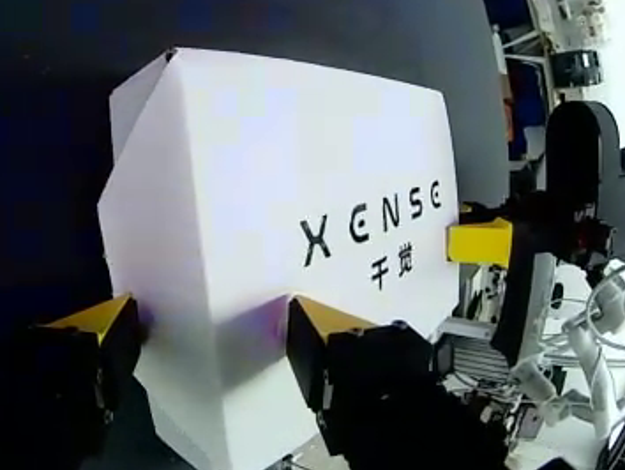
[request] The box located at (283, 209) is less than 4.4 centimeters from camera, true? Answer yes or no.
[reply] no
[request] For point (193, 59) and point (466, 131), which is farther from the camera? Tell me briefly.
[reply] Looking at point (193, 59) and point (466, 131), the one further back is point (466, 131).
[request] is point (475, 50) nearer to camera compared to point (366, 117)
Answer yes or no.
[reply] no
